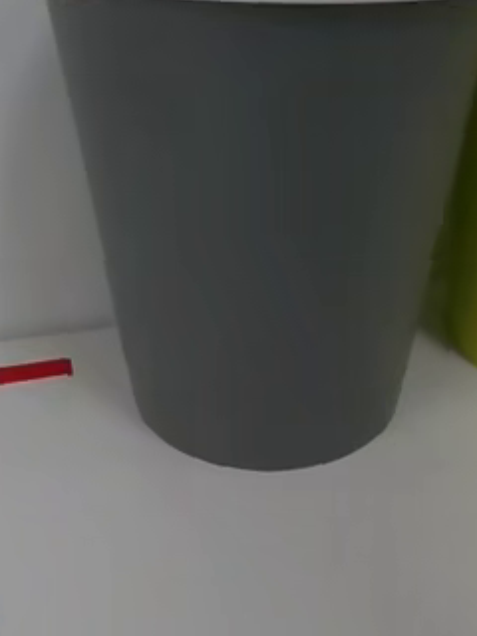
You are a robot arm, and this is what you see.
Could you work out the distance between point [46, 305] and point [20, 555]? Use cm. Just the number. Answer: 19.6
Measure how far point [438, 527] and point [315, 231] are from each other. Use cm. Just the number. Answer: 15.5
What's the distance to point [20, 555] from the camera position? Use cm. Just the number. Answer: 35.2
Where along the depth axis is point [165, 432], counting from the camera? Use cm. Just the number. Answer: 42.0
So how far away from us is point [46, 305] in this picture? Use cm. Just the number. Answer: 50.9
What's the distance to point [134, 273] from the camera position? Use cm. Just the number. Answer: 37.0
How far does point [438, 527] lie from the point of view of this shot? Use cm. Just the number. Answer: 36.2
I'd like to know which is nearer the camera: point [315, 231] or point [476, 503]. Answer: point [315, 231]
